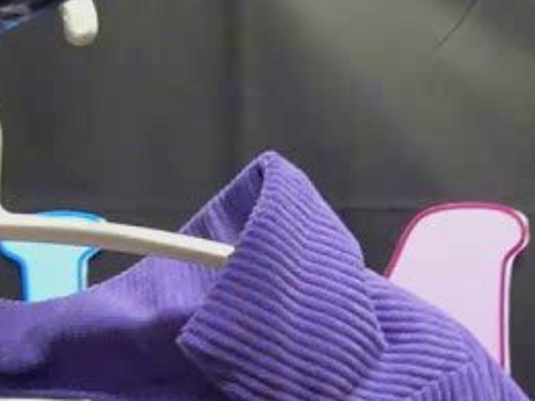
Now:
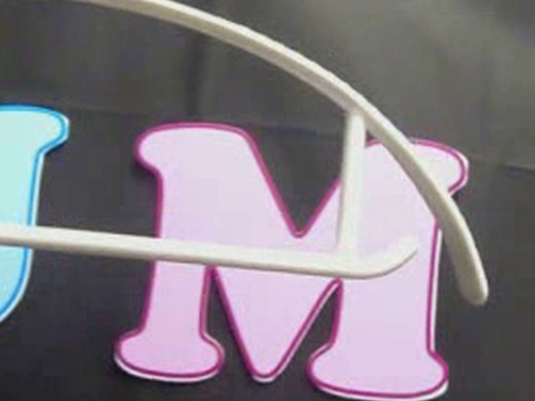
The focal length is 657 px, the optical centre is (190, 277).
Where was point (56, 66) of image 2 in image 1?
[89, 163]
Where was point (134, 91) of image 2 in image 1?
[171, 182]
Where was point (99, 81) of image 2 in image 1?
[134, 174]
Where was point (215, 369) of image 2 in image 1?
out of view
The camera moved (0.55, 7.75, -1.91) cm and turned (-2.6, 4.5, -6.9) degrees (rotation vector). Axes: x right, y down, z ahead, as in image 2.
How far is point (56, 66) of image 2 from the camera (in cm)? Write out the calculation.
Same point in image 1: (89, 163)
Lens distortion: too large to triangulate
Depth by eye ~ 70.6 cm
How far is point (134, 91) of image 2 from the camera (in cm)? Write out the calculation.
Same point in image 1: (171, 182)
Lens distortion: too large to triangulate
Depth by eye ~ 69.4 cm
